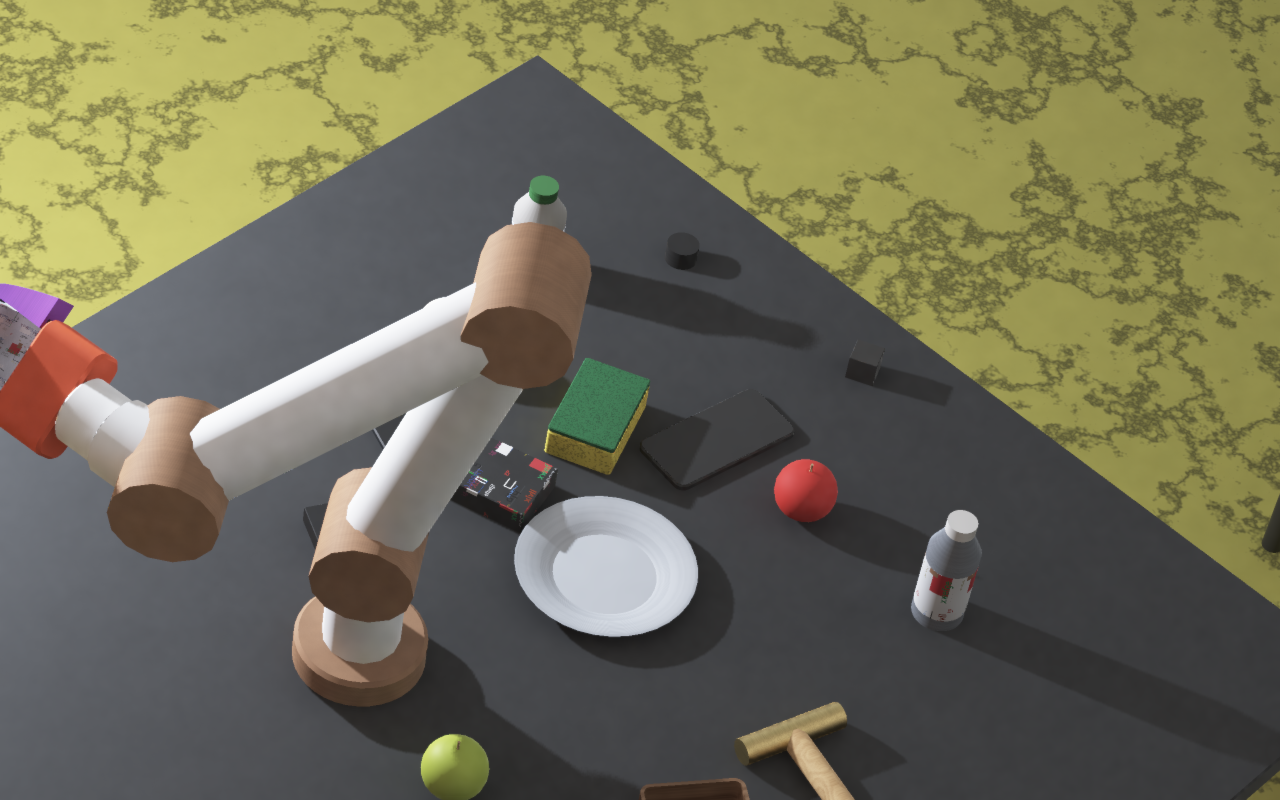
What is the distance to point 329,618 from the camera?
11.487 feet

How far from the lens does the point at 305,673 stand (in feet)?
11.564

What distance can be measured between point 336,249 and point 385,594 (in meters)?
0.629

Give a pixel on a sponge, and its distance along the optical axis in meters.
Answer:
[597, 416], 3.772 meters

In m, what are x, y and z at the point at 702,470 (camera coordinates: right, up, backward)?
(0.063, -0.071, -3.783)

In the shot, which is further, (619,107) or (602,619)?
(619,107)

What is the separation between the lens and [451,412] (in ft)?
10.707

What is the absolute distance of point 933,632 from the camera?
12.087ft

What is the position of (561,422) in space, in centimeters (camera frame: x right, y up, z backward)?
(-7.9, -2.3, -376.0)

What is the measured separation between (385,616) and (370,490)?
13.4 cm

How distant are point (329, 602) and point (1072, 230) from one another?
2117 millimetres

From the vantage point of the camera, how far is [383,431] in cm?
376.3

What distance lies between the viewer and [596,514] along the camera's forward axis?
371.8 centimetres

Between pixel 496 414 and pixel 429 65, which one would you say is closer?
pixel 496 414

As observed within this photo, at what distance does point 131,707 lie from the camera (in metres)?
3.493

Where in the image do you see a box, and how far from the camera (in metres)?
(506, 485), 3.707 metres

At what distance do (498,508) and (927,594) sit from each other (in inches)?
16.90

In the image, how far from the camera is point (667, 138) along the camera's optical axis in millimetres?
5332
